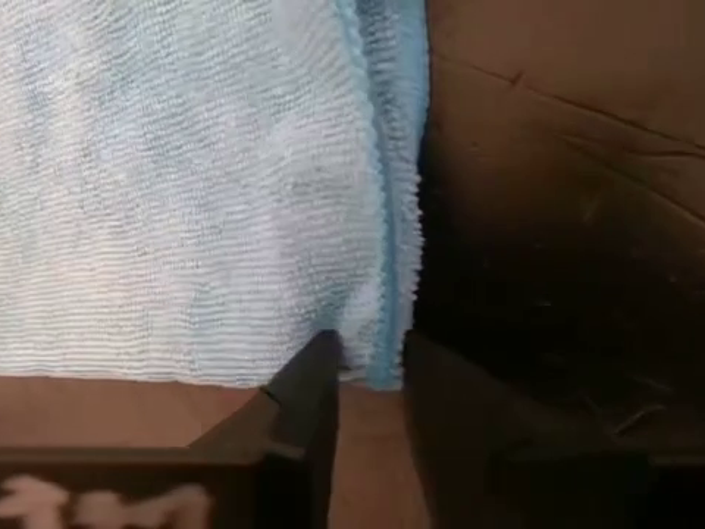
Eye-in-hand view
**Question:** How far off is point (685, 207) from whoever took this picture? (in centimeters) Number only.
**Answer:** 8.7

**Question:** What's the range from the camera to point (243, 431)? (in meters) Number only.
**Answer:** 0.060

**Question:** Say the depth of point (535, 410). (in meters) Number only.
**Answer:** 0.069

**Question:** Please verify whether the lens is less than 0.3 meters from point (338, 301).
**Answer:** Yep

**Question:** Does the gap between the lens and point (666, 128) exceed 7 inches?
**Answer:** Nope

